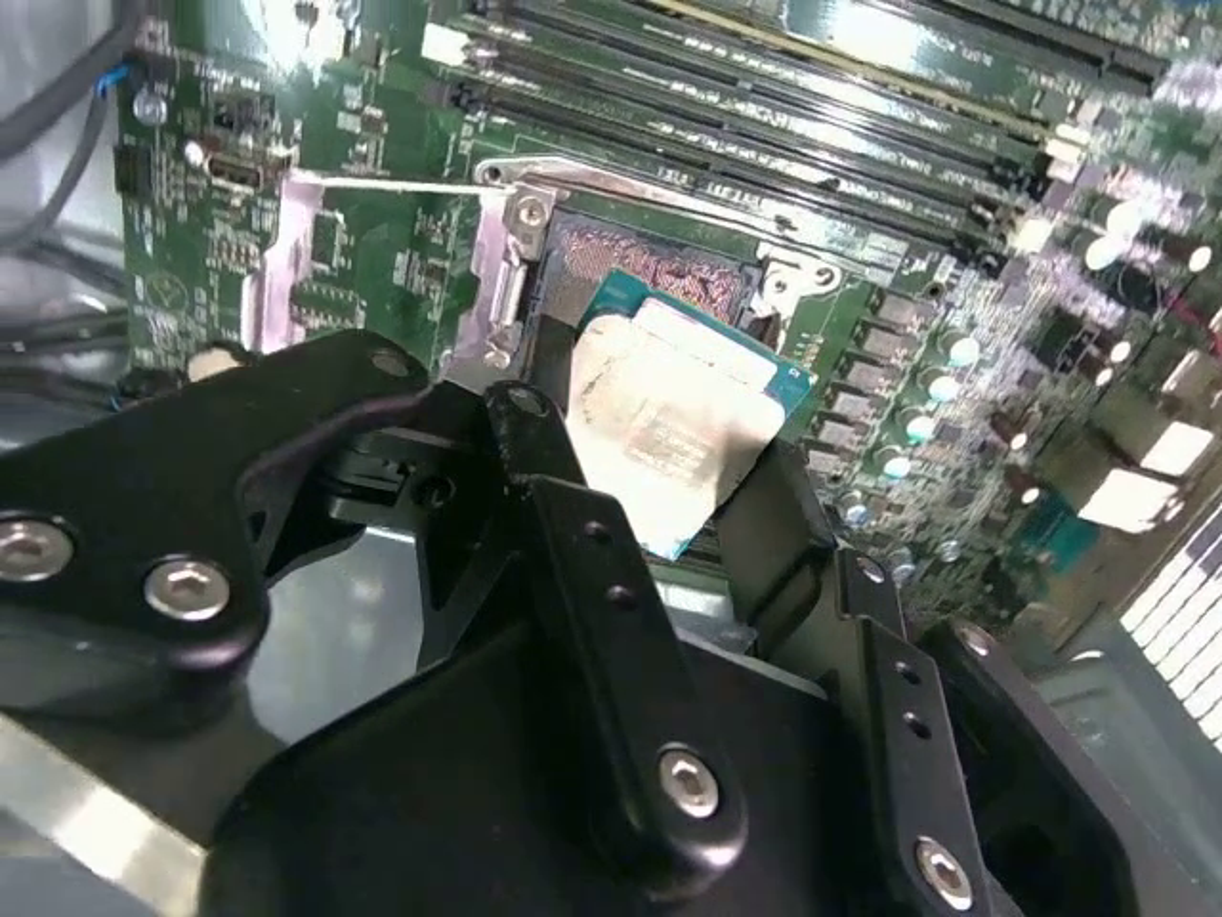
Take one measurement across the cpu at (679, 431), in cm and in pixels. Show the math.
Physical size ≈ 4.4 cm
Opposite edges: (571, 364), (748, 474)
Size in pixels = √((748 - 571)² + (474 - 364)²) = 208 px
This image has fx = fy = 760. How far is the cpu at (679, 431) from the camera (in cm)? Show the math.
Depth = focal length · physical size / size in pixels = 760 · 4.4 / 208 = 16.1 cm
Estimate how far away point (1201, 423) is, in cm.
20.5
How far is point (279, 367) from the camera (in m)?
0.10
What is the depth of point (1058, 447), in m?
0.23
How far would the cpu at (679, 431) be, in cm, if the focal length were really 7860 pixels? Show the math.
Depth = focal length · physical size / size in pixels = 7860 · 4.4 / 208 = 166.3 cm
